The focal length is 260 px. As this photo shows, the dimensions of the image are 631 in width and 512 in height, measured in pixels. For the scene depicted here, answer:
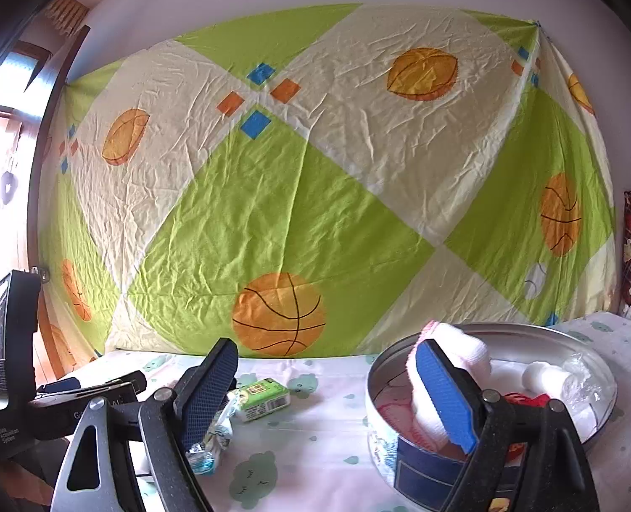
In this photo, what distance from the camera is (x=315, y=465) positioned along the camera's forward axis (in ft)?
0.58

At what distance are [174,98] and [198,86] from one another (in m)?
0.05

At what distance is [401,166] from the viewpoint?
1.104 ft

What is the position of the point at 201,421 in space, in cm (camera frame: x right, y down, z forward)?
(-4.1, 5.7, 7.1)

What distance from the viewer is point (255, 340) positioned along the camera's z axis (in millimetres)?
396

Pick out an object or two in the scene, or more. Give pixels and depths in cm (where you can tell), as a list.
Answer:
- clear wrapped packet [209,440]
- tissue pack [264,396]: 26.7 cm
- tin [432,473]: 10.6 cm

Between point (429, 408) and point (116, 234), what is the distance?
55.4 centimetres

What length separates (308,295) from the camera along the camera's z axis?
36.9cm

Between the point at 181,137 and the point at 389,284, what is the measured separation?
416mm

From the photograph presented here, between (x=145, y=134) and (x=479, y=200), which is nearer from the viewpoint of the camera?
(x=479, y=200)

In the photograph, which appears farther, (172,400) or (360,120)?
(360,120)

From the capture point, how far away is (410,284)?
37.2cm

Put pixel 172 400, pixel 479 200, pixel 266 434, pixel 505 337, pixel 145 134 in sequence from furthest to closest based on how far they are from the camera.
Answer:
pixel 145 134 → pixel 479 200 → pixel 505 337 → pixel 266 434 → pixel 172 400

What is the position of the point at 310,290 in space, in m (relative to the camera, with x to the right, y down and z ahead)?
(-0.007, 0.050, 0.368)

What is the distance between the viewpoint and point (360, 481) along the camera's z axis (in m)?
0.15

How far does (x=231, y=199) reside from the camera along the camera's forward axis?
0.36 m

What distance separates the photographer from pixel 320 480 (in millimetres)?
157

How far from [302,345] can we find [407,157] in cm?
33.2
